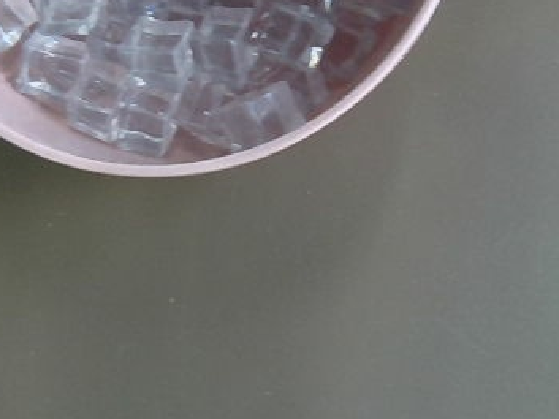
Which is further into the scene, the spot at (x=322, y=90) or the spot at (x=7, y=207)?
the spot at (x=7, y=207)
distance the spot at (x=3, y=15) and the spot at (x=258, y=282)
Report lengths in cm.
about 15.2 cm
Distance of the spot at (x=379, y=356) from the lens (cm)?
about 31.5 cm
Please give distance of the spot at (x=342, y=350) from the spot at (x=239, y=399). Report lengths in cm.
about 4.9 cm
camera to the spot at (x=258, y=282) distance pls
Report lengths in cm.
about 32.1 cm
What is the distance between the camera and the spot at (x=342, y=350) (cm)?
about 31.6 cm
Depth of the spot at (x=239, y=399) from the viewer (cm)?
about 31.6 cm
